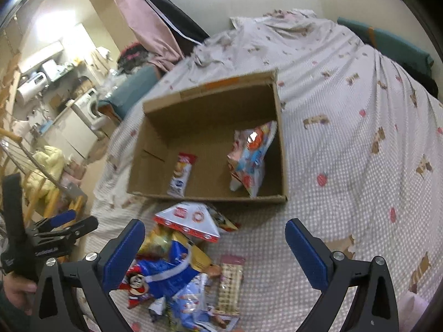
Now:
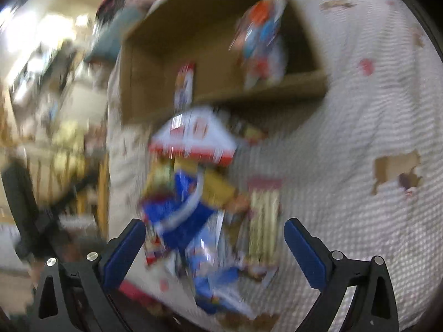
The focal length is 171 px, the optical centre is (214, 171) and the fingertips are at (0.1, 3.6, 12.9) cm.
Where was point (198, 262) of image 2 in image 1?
[185, 304]
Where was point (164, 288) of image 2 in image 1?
[135, 329]
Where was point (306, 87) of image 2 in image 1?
[272, 199]
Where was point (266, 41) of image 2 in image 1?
[254, 163]
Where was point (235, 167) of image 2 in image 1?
[213, 247]
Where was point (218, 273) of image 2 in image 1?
[198, 314]
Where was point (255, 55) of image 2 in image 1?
[244, 170]
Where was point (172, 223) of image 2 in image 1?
[164, 274]
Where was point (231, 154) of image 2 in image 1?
[217, 238]
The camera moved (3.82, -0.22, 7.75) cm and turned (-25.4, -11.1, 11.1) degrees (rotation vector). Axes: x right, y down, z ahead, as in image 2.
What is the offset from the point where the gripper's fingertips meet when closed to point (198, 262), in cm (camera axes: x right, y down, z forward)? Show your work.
Match in image 1: (185, 304)
Lens distortion: too large to triangulate
Estimated depth ≈ 13.1 cm
Right of the camera ≈ -1.3 cm
Down from the camera ≈ 7.7 cm
Offset = (right, down, depth) - fingertips = (-1.3, 7.7, 13.1) - (0.1, 3.6, 12.9) = (-1.4, 4.1, 0.2) cm
Would the fingertips close on that exact spot? no
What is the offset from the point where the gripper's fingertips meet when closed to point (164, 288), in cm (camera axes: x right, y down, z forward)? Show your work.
Match in image 1: (135, 329)
Lens distortion: too large to triangulate
Estimated depth ≈ 22.2 cm
Right of the camera ≈ -8.2 cm
Down from the camera ≈ 19.0 cm
Offset = (right, down, depth) - fingertips = (-8.2, 19.0, 22.2) - (0.1, 3.6, 12.9) = (-8.3, 15.4, 9.3) cm
Would the fingertips close on that exact spot? no
